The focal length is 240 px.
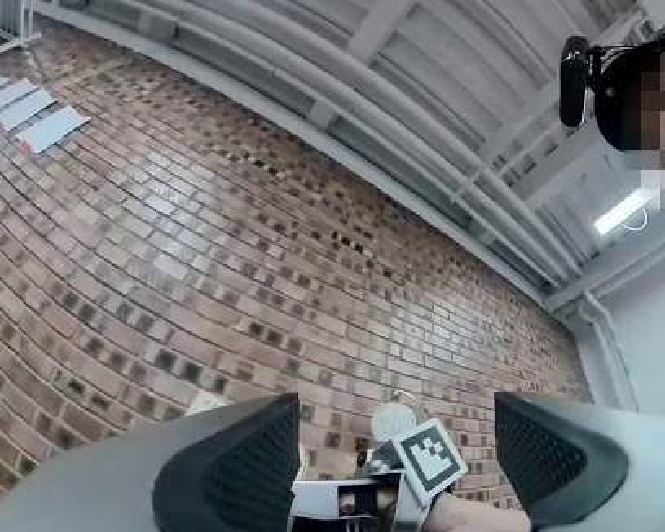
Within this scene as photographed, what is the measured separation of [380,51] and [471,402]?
90.25 inches

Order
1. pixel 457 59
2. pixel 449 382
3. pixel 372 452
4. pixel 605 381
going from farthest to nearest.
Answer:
pixel 605 381
pixel 457 59
pixel 449 382
pixel 372 452

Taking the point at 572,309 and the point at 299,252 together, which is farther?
the point at 572,309

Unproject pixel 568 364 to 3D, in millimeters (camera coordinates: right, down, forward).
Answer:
(2346, 1049, 1664)

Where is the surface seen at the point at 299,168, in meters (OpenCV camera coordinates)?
(-0.191, -0.516, 1.304)

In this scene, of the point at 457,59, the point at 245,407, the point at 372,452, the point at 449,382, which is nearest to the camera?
the point at 245,407

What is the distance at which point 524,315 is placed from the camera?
5.506ft

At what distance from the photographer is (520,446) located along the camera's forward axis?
0.05 m

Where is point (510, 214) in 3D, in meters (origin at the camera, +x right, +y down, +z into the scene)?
(1.471, -0.455, 1.682)

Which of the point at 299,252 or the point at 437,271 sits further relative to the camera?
the point at 437,271

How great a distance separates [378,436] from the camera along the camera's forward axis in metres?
0.61

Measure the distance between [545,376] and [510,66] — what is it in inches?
95.36

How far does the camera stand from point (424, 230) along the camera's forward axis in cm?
156.7

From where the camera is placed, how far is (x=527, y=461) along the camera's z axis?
47 millimetres

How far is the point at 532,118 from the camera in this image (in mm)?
1172

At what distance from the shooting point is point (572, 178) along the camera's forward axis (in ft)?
4.29

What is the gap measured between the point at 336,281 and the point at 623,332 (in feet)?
10.70

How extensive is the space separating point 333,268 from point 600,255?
10.421ft

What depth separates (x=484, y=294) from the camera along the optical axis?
1523mm

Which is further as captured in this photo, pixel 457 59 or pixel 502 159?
pixel 502 159

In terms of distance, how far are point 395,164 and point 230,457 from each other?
7.386 ft

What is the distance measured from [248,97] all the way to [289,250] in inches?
47.83

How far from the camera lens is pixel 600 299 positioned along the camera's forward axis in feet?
6.12
